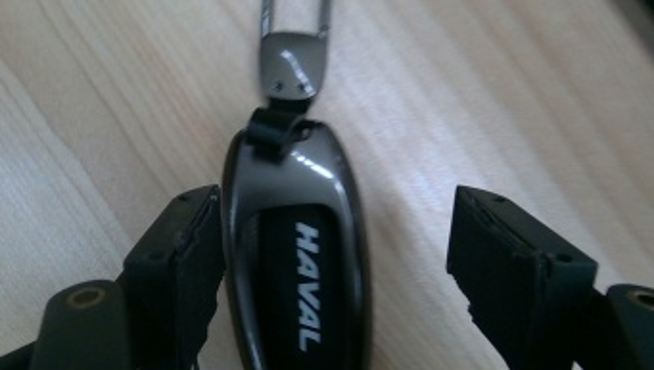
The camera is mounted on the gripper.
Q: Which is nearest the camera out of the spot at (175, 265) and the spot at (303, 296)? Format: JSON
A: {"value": "spot at (175, 265)"}
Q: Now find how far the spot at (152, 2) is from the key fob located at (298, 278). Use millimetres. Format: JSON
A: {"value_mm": 99}
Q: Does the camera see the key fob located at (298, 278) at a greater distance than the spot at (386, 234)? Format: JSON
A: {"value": false}
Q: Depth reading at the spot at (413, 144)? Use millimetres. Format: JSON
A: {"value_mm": 135}
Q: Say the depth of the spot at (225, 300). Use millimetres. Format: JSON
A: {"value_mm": 129}
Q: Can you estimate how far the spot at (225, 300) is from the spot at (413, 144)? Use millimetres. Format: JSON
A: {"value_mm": 77}
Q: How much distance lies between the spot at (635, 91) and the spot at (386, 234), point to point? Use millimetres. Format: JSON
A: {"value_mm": 92}
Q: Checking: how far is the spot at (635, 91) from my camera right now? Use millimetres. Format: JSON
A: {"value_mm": 140}
